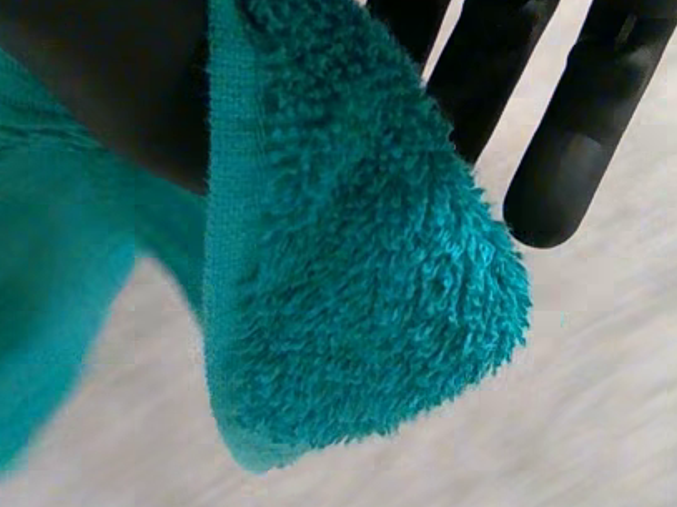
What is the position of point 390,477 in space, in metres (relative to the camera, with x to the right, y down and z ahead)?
(0.042, 0.182, 0.539)

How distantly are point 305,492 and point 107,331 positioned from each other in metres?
0.21

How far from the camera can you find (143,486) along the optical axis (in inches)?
20.72

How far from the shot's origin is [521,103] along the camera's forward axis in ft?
1.89

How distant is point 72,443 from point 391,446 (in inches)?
10.05

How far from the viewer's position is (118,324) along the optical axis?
0.54 meters

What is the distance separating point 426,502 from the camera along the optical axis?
53.9cm

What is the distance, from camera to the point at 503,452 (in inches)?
21.54

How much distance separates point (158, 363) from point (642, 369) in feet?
1.34

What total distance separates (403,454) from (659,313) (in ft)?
0.83

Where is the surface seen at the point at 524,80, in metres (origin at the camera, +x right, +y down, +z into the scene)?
(0.167, -0.155, 0.579)

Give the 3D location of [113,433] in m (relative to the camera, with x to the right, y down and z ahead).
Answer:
(-0.179, 0.143, 0.529)

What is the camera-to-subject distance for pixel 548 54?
58.4 centimetres

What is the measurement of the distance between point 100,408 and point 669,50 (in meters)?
0.59

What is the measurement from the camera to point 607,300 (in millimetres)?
566

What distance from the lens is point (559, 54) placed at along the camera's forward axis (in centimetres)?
58.4

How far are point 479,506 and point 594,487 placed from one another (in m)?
0.10

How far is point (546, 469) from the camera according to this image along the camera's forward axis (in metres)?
0.55
